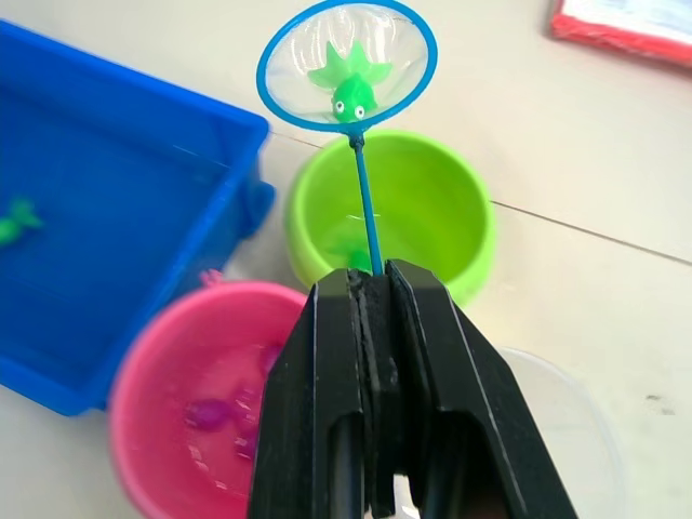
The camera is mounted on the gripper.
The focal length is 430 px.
Q: Next, the distance between the point at (402, 280) and the point at (200, 304).
1. 140 mm
2. 93 mm
A: 1. 140 mm
Q: How far do you reckon the point at (463, 161) is from the point at (138, 382)?
1. 144 mm
2. 202 mm
3. 103 mm
4. 283 mm
A: 2. 202 mm
Q: Which is closer to the camera if you compare the point at (138, 382) and the point at (402, 280)?
1. the point at (402, 280)
2. the point at (138, 382)
A: 1. the point at (402, 280)
Q: What's the distance from my viewpoint to the point at (200, 304)?
1. 90 mm
2. 193 mm
A: 2. 193 mm
Q: Looking at this photo, what's the depth of the point at (506, 304)?
1. 165 mm
2. 296 mm
3. 51 mm
4. 92 mm
A: 2. 296 mm
Q: Can you tell me whether the point at (463, 161) or the point at (357, 145) is closer to the camera?
1. the point at (357, 145)
2. the point at (463, 161)
A: 1. the point at (357, 145)
Q: How far apart are the point at (430, 61) and the point at (506, 304) in real space, point to point?
1. 127 mm
2. 260 mm
3. 372 mm
4. 182 mm
A: 4. 182 mm
